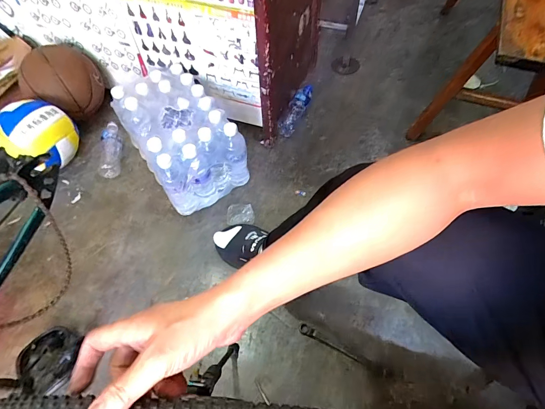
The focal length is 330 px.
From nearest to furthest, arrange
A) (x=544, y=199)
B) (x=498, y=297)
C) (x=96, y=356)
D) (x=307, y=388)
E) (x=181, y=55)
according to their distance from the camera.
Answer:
(x=544, y=199) → (x=96, y=356) → (x=498, y=297) → (x=307, y=388) → (x=181, y=55)

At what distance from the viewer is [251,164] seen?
1.044m

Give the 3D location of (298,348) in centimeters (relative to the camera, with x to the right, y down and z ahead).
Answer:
(5.8, 32.4, 73.9)

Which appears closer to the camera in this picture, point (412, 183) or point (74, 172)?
point (412, 183)

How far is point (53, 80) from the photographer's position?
97.9 centimetres

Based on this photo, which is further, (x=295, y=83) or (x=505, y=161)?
(x=295, y=83)

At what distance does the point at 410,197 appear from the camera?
0.286 meters

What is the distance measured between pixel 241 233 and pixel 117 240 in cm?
34.9

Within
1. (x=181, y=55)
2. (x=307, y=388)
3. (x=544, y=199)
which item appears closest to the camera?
(x=544, y=199)

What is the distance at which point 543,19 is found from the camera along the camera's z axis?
2.271 feet

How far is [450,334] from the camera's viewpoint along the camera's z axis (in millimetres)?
385

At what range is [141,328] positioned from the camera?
0.915 ft

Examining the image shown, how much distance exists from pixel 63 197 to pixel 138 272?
1.171 feet

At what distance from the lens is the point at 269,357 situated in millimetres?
729

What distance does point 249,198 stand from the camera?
0.956 m

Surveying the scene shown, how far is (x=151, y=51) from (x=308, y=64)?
0.492 m

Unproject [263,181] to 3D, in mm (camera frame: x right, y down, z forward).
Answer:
(-27, -71, 999)

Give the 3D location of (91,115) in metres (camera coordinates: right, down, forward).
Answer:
(-0.606, -0.298, 1.101)

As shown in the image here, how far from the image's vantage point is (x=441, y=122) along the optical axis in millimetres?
1030

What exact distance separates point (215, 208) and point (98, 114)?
58.6 cm

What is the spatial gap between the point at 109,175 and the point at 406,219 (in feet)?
3.102

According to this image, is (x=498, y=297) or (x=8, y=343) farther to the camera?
(x=8, y=343)

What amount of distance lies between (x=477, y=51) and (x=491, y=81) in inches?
18.64
